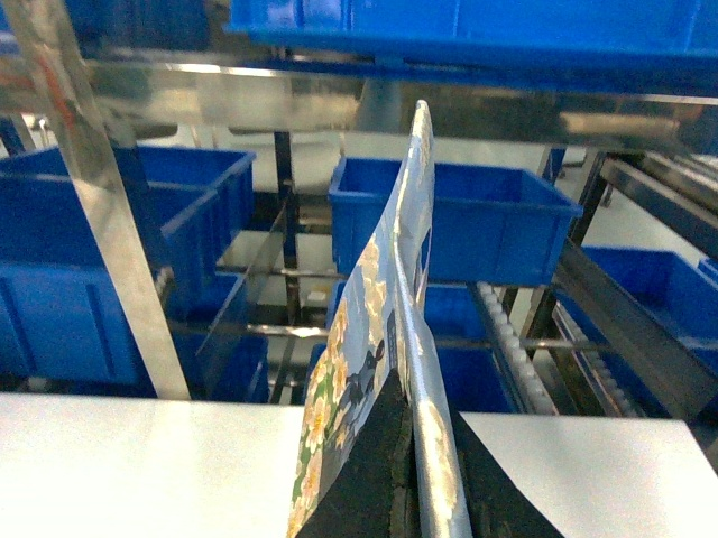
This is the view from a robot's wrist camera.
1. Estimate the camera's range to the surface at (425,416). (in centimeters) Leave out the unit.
7.8
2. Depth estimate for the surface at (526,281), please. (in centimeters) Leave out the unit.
89.8
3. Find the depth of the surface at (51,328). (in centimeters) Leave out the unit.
52.8
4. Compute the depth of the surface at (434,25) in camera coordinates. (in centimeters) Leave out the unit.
25.4
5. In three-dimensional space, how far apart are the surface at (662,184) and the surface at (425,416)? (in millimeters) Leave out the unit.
979
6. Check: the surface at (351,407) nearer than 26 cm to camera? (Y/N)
Y
